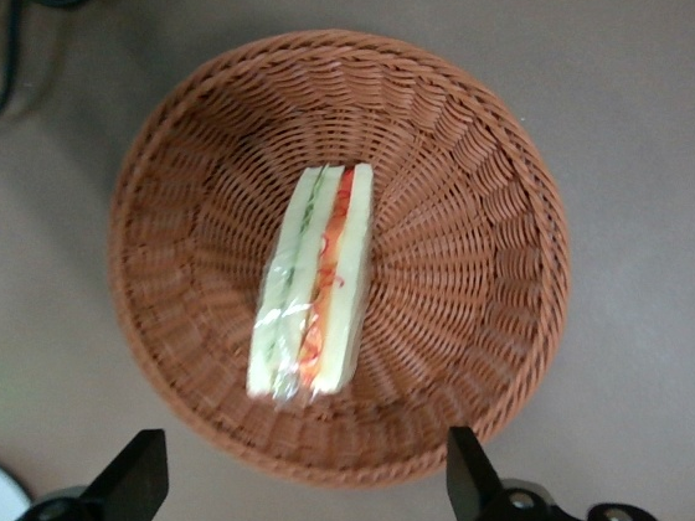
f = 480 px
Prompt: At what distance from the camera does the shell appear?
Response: The camera can't see the shell from here.

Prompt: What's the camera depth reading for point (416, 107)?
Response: approximately 0.300m

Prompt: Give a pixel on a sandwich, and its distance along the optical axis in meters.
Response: (314, 289), 0.262m

